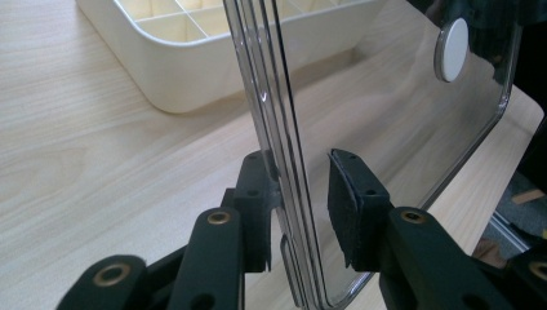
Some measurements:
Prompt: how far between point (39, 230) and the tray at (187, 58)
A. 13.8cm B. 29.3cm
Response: A.

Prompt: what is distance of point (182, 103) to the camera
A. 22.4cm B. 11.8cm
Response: A.

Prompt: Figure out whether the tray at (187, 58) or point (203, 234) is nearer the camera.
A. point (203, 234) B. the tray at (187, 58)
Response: A.

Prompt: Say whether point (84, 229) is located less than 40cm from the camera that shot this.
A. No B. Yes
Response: B.

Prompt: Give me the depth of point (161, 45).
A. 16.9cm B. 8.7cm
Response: A.

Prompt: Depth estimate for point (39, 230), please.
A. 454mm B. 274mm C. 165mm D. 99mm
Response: C.

